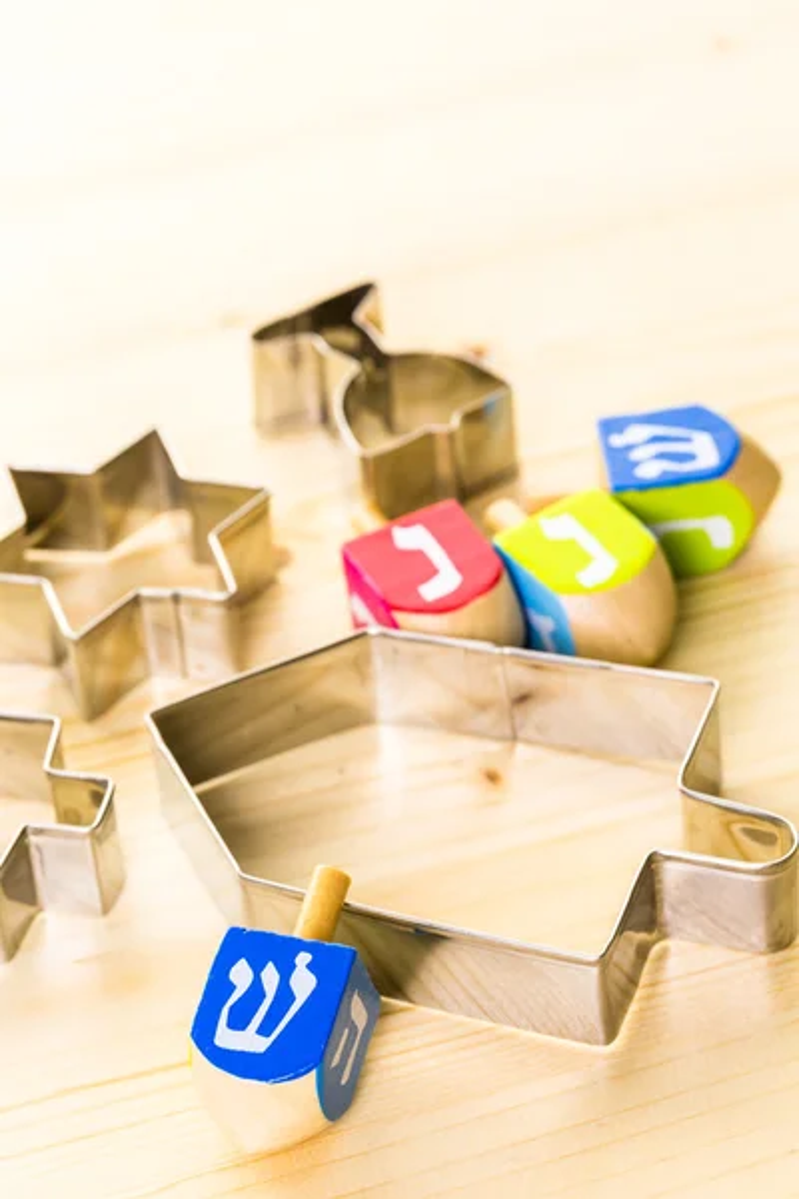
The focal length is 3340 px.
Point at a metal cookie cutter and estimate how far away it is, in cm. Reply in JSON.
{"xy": [386, 404], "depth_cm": 54.0}
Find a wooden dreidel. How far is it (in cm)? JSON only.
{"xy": [284, 1026], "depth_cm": 41.2}
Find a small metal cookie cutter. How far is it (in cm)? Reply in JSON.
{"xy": [496, 708], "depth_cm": 47.1}
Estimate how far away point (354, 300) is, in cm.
54.4
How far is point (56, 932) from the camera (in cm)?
45.0
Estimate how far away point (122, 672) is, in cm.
48.6
